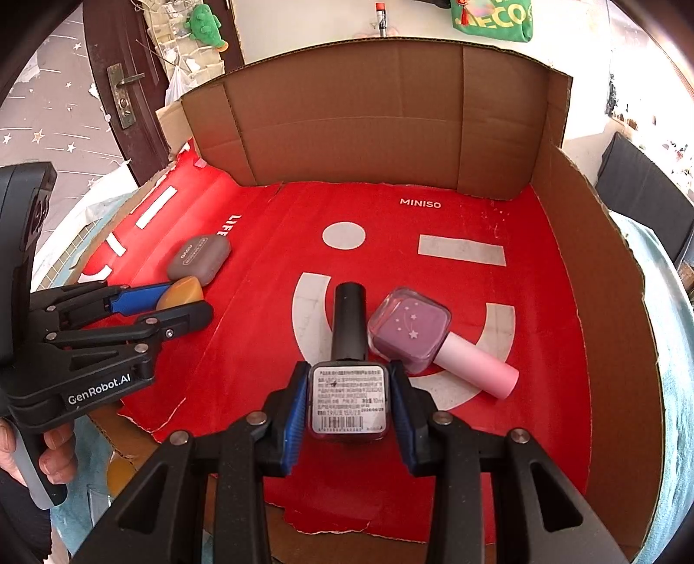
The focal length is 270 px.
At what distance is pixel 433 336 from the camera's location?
0.117 m

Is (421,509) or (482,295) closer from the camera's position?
(421,509)

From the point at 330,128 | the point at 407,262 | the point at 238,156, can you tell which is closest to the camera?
the point at 407,262

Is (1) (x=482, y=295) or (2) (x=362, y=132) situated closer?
(1) (x=482, y=295)

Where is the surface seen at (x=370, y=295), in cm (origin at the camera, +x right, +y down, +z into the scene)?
(1.4, -0.4, 16.1)

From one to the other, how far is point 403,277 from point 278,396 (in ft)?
0.360

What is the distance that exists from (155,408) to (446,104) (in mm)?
289

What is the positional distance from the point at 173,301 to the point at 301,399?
4.76 inches

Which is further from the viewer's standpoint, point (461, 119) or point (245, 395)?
point (461, 119)

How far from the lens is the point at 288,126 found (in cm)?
20.3

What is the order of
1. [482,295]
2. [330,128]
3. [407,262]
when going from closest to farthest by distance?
1. [482,295]
2. [407,262]
3. [330,128]

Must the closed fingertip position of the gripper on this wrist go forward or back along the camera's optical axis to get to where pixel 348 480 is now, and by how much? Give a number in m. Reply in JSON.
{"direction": "back", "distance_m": 0.030}

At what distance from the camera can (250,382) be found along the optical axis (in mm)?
133

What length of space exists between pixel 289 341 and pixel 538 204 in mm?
210

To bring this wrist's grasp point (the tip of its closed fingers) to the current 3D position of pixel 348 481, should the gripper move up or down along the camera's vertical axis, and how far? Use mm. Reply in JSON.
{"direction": "down", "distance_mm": 44}

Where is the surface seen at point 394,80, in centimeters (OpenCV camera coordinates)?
(3.5, -16.7, 14.8)

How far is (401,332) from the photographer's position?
12.1 cm

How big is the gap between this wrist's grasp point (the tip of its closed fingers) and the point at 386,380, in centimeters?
3.1

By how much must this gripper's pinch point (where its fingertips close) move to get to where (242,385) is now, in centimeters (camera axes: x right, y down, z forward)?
(-5.9, 1.0, 0.3)

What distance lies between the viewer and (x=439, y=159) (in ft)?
0.633

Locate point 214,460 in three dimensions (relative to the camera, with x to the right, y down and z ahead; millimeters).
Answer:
(-40, 47, 61)

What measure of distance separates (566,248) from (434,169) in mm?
130

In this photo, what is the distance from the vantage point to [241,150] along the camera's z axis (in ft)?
0.763

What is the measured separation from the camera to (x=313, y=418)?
0.098 meters

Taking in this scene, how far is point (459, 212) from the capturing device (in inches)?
7.83

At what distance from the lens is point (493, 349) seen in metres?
0.129

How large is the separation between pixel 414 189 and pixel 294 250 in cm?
12.2
